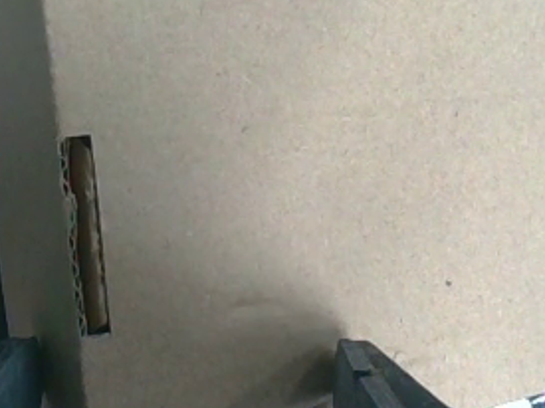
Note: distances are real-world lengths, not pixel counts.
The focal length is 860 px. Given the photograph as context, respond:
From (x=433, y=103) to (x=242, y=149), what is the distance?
38 mm

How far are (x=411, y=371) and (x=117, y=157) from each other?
6.8cm

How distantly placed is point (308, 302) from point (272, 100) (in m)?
0.034

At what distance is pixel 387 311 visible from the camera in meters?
0.153

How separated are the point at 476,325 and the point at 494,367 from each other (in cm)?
1.0

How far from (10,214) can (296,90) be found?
56 millimetres

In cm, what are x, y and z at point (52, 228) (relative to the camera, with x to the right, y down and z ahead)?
(-3.3, 0.4, 12.9)

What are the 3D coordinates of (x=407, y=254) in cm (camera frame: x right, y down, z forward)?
(2.4, 0.9, 15.3)

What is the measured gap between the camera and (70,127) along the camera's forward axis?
0.121 meters

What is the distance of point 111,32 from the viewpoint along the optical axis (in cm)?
12.3

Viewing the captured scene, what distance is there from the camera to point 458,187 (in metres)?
0.157

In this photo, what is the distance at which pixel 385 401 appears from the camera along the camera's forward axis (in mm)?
109

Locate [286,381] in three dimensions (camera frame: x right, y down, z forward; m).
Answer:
(0.002, 0.030, 0.144)

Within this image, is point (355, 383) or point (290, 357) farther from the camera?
point (290, 357)

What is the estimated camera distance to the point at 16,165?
14.3 cm

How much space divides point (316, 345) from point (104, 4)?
65mm

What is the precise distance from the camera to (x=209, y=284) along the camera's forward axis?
135 millimetres

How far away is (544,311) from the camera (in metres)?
0.171

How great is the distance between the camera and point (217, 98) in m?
0.132
